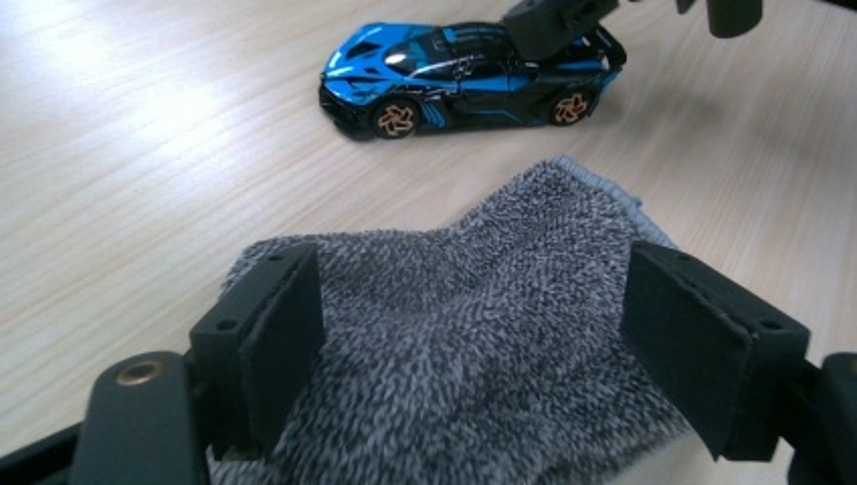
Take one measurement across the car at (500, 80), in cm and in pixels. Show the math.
Real span ≈ 13.9 cm
Edges: (322, 80), (609, 80)
Span in pixels = 609 - 322 = 287 px
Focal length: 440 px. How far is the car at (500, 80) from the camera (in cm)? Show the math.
Distance from the camera = focal length * real span / span in pixels = 440 * 13.9 / 287 = 21.3 cm
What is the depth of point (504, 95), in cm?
20.5
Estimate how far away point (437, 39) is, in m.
0.211
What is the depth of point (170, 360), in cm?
6.5
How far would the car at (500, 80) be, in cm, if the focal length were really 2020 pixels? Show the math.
Distance from the camera = focal length * real span / span in pixels = 2020 * 13.9 / 287 = 97.8 cm
